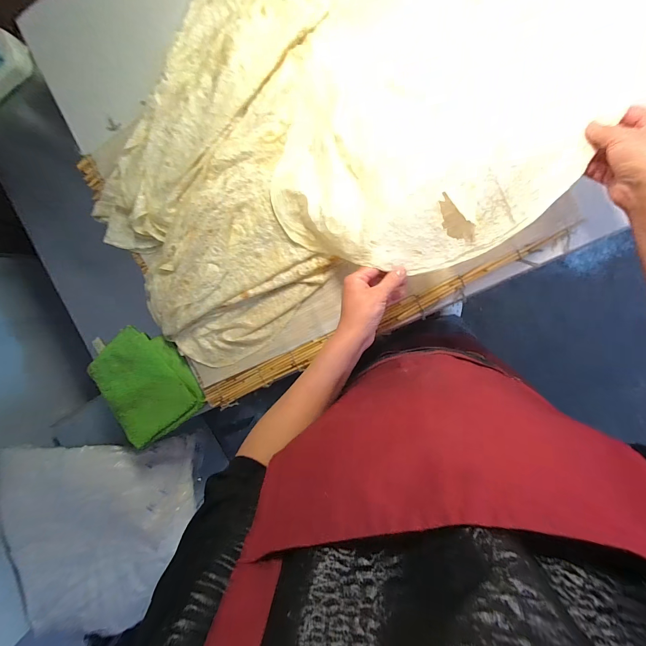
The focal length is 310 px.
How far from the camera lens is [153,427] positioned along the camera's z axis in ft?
2.204

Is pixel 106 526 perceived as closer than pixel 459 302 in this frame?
No

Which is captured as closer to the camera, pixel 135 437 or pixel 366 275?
pixel 366 275

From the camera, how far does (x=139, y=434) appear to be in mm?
676

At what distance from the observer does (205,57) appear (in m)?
0.509

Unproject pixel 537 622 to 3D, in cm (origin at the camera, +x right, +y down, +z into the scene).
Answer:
(8.4, 11.8, 12.3)

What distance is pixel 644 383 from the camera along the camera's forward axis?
420 millimetres

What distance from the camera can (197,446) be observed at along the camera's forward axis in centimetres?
91.1

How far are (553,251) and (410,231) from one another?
249mm

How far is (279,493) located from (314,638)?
0.349ft

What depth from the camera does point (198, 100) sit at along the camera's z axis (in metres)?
0.513

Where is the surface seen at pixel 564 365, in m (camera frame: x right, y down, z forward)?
(0.377, 0.066, 0.488)

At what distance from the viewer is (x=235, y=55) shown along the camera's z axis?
48.5 cm

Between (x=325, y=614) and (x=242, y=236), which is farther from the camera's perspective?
(x=242, y=236)

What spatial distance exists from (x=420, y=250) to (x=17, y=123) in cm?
94.5

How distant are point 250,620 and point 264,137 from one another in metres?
0.580

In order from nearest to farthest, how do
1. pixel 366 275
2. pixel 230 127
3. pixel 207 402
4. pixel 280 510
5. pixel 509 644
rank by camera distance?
pixel 509 644, pixel 280 510, pixel 366 275, pixel 230 127, pixel 207 402

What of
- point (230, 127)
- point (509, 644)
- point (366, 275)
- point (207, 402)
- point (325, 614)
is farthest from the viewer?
point (207, 402)

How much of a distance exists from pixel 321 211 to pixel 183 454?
782mm

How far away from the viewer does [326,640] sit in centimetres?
15.2

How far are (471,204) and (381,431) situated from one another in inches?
13.25

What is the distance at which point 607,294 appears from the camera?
444 millimetres

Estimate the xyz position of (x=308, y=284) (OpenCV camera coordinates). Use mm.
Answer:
(-25, -67, 547)
